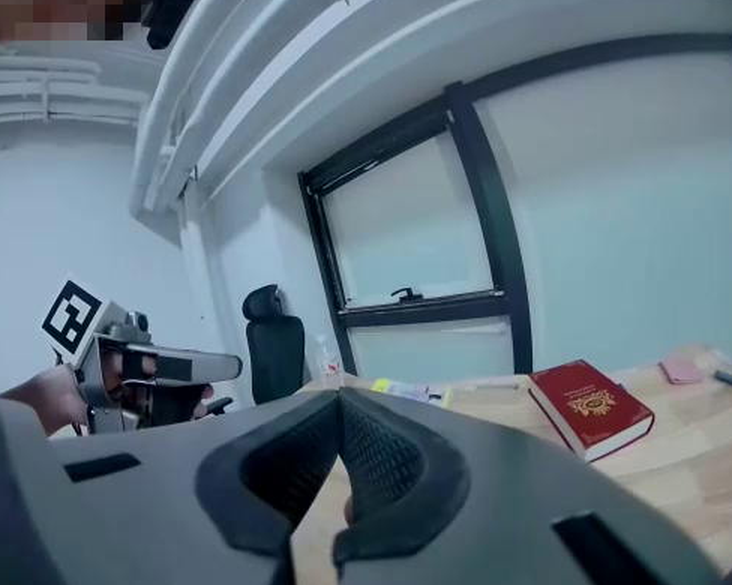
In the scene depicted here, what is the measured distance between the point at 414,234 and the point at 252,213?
877mm

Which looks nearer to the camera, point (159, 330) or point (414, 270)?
point (414, 270)

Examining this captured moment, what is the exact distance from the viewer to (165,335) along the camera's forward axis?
124.2 centimetres

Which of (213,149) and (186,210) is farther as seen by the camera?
(186,210)

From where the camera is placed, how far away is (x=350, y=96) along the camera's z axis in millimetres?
689

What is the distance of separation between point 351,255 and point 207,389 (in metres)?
1.11

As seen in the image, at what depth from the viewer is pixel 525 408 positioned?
1.570 ft

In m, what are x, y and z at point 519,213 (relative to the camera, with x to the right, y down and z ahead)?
(0.623, -0.302, 0.796)

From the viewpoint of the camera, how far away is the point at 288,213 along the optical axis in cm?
113.1

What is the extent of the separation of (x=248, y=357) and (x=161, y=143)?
134.3 centimetres

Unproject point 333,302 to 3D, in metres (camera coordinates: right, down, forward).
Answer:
(-0.186, 0.057, 1.294)

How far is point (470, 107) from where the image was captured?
696mm

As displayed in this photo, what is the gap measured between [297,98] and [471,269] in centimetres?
111.7

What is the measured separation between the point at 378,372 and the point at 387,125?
132.8 cm

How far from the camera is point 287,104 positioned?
0.82 m

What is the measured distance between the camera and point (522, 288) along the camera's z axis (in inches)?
30.73

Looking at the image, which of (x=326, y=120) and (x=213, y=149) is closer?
(x=326, y=120)

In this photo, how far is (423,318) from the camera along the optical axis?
1.06 meters

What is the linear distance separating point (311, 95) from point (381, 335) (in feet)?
4.12

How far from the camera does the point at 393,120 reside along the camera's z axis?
0.88 m

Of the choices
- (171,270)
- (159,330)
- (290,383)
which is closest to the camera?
(290,383)

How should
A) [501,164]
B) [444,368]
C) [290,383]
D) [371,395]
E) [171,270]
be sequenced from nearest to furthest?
[371,395], [501,164], [290,383], [444,368], [171,270]

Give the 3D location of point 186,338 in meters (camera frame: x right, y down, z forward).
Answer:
(-1.304, 0.363, 1.356)
